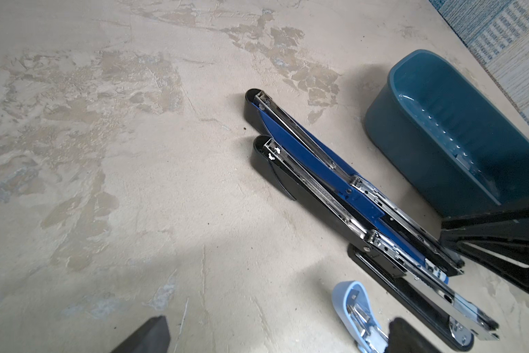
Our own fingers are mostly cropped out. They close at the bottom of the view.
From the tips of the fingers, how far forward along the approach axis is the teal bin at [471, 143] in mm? 285
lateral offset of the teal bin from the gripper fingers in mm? right 304
